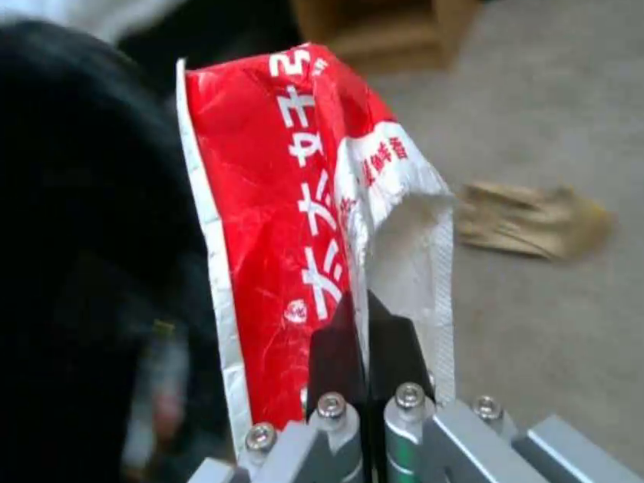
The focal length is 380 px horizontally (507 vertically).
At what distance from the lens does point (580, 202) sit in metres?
0.440

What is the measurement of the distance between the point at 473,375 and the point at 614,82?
0.512 m

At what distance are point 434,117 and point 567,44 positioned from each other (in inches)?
11.67

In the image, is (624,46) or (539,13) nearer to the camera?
(624,46)

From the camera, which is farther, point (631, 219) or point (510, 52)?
point (510, 52)

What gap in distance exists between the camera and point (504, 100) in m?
0.718

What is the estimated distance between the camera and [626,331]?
378 mm

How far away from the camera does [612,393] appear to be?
0.348 m

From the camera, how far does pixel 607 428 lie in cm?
33.3

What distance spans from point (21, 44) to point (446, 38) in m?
0.820

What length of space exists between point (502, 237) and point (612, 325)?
147mm

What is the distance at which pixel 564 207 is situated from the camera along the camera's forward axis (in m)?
0.441

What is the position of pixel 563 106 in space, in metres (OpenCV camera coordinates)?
(0.423, -0.178, 0.642)

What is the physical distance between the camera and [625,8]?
75.7 centimetres

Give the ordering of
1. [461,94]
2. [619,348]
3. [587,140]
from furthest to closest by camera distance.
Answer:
[461,94] → [587,140] → [619,348]

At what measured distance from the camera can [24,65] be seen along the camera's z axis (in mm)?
238

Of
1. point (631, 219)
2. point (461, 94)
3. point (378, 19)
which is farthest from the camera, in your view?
point (378, 19)

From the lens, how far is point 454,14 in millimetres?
878

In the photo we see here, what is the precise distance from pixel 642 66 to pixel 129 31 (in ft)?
2.992

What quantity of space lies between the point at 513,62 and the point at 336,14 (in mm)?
528

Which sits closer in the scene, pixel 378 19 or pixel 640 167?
pixel 640 167

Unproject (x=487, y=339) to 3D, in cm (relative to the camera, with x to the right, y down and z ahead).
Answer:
(19.4, 8.6, 43.2)

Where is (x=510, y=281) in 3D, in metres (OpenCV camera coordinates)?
(0.240, 0.038, 0.467)
